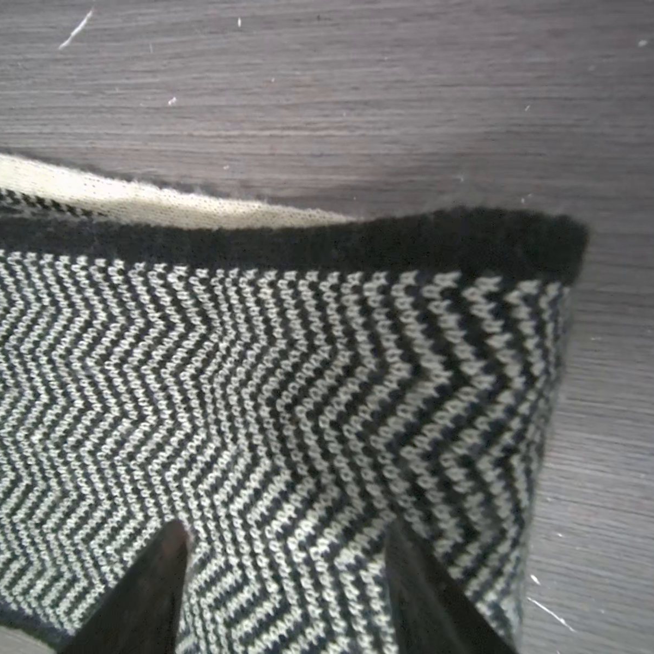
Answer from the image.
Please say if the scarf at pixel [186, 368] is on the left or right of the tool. left
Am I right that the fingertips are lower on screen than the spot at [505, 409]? yes
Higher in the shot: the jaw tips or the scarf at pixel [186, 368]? the scarf at pixel [186, 368]
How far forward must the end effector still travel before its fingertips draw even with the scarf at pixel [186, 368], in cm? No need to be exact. 6
